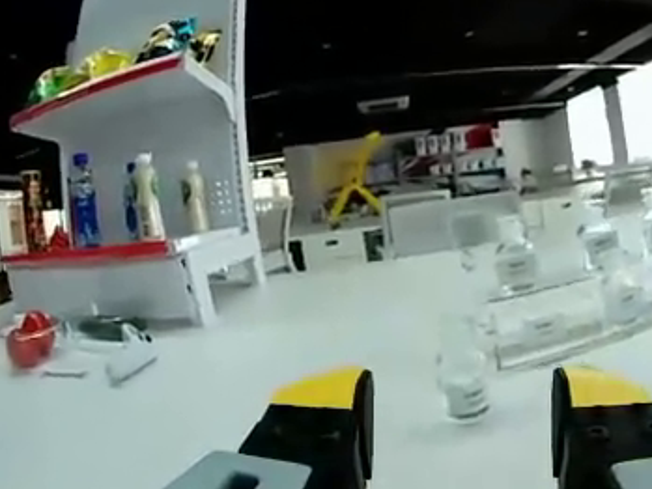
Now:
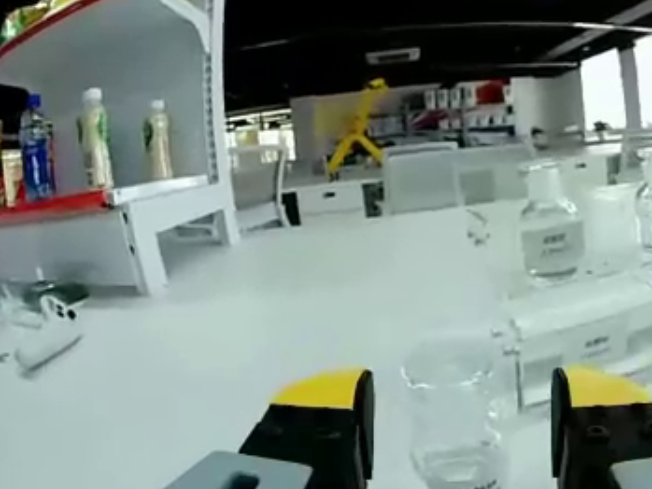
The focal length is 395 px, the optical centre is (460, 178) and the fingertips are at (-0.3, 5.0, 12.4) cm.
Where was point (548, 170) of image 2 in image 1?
[512, 221]
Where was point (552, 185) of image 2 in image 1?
[515, 231]
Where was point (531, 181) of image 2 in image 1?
[504, 229]
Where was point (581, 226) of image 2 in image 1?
[537, 258]
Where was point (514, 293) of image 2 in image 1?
[495, 300]
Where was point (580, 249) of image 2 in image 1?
[538, 271]
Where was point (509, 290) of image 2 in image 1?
[492, 298]
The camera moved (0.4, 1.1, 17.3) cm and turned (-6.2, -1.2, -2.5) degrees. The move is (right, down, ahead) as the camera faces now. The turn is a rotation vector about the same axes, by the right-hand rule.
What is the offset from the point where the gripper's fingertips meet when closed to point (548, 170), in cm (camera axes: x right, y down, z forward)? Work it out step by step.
Same point in image 1: (512, 221)
Lens distortion: small
With the camera's turn undone = (512, 221) rotated by (6.2, 1.2, 2.5) degrees = (519, 181)
Shift in x = 519 − 548 = -29 px
Pixels from centre = 519 − 460 = 59 px
Depth = (focal length × move right − pixels from centre × move ahead) ÷ shift = (395 × 0.4 − 59 × 17.3) ÷ (-29) = (158 − 1020.7) ÷ (-29) = -862.7 ÷ (-29) = 29.7 cm
Right of the camera = (x − centre x) × depth ÷ focal length = (548 − 460) × 29.7 ÷ 395 = 6.6 cm
Down from the camera = (y − centre y) × depth ÷ focal length = (170 − 178) × 29.7 ÷ 395 = -0.6 cm
Offset = (right, down, depth) − fingertips = (6.6, -0.6, 29.7) − (-0.3, 5.0, 12.4) = (6.9, -5.6, 17.3) cm
Between the fingers? no
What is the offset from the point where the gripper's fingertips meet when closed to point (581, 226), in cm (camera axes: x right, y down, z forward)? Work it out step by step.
Same point in image 1: (537, 258)
Lens distortion: too large to triangulate
Estimated depth ≈ 28.3 cm
Right of the camera ≈ 9.0 cm
Down from the camera ≈ 3.6 cm
Offset = (right, down, depth) − fingertips = (9.0, 3.6, 28.3) − (-0.3, 5.0, 12.4) = (9.3, -1.4, 15.9) cm
Between the fingers? no
